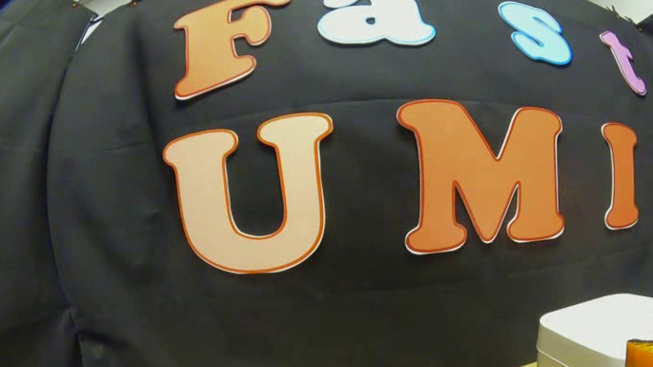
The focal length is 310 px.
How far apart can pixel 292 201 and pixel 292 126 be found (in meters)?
0.141

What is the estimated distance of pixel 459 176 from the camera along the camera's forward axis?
500 millimetres

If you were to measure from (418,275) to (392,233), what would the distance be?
101mm

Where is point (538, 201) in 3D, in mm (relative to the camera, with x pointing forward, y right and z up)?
(500, 414, -17)

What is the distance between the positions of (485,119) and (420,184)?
0.194 meters

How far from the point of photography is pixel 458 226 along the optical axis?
19.55 inches

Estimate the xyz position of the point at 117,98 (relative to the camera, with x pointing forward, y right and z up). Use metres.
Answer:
(0.465, -0.391, 0.210)

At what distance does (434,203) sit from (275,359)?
1.465ft

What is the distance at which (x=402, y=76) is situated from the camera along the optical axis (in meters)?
0.494

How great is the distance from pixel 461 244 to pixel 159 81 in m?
0.662

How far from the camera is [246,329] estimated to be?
487mm

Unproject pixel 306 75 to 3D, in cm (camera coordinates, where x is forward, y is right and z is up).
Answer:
(49.4, -3.5, 21.2)

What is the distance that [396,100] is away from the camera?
1.625 ft

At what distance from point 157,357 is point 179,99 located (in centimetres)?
55.8

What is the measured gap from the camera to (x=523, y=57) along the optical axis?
0.496 m

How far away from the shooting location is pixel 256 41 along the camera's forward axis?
498 mm

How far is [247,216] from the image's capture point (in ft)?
1.615

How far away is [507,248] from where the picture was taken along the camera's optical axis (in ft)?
1.629
